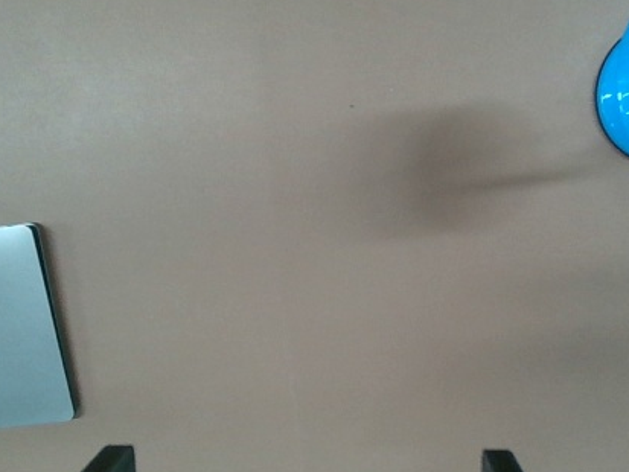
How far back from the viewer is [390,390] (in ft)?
2.019

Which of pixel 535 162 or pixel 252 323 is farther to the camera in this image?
pixel 252 323

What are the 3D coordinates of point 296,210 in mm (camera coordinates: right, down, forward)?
(-17, -25, 594)

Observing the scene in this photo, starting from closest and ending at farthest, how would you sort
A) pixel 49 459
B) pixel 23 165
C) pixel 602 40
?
pixel 602 40, pixel 23 165, pixel 49 459

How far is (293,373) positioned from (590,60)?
433 millimetres

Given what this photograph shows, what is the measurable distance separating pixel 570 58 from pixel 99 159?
0.472 metres

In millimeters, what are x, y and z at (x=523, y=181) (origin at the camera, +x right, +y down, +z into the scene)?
(208, -54, 576)

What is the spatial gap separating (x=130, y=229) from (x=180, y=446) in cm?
24.0

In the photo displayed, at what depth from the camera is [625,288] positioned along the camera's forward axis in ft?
1.919

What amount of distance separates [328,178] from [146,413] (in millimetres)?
316

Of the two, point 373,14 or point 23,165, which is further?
point 23,165

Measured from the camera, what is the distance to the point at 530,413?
2.001ft

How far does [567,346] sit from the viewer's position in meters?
0.597

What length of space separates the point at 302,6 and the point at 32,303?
40.1 centimetres

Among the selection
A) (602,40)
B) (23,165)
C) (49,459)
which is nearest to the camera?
(602,40)

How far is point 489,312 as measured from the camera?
597mm

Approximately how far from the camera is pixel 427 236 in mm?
590

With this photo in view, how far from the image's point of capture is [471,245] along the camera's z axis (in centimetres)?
58.9

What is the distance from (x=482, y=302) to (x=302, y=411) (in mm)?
222

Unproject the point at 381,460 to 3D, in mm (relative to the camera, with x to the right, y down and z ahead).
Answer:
(73, 243, 627)

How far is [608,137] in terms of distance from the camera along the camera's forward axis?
1.852ft

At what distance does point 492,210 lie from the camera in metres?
0.582

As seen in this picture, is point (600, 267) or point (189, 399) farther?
point (189, 399)
